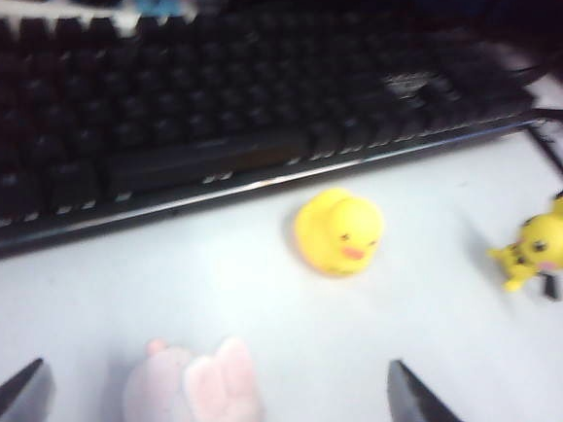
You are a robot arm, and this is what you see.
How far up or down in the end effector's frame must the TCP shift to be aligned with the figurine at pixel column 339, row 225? 0.042 metres down.
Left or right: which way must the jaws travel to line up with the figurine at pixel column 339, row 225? Right.
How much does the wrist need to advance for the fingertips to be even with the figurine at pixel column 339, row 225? 0.118 metres.
